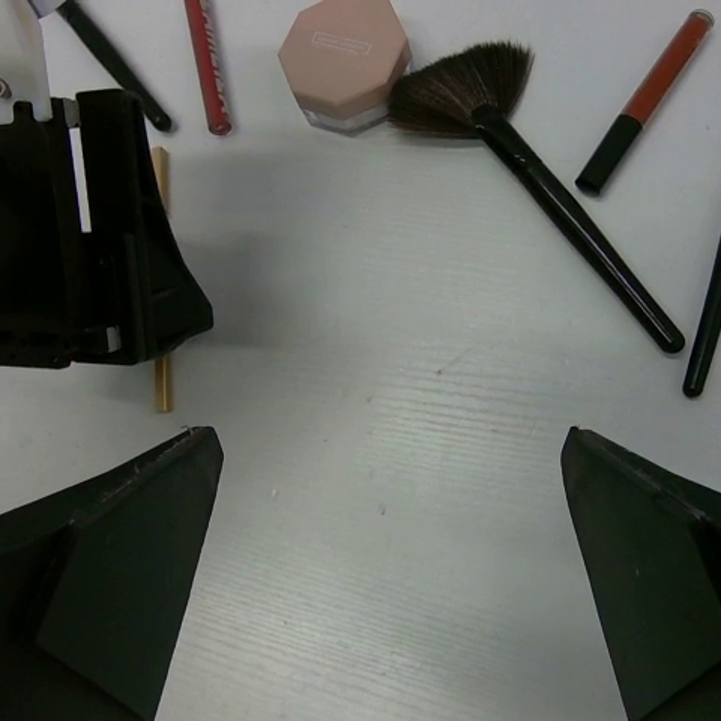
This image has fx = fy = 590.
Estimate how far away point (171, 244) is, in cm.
25.5
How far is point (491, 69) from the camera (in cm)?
29.5
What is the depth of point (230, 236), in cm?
31.5
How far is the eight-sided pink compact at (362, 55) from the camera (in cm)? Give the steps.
True span ≈ 6.2 cm
Opposite edges: (291, 91), (404, 35)
Span in pixels = √((404 - 291)² + (91 - 35)²) = 126 px
Distance = focal length · true span / span in pixels = 590 · 6.2 / 126 = 29.0 cm
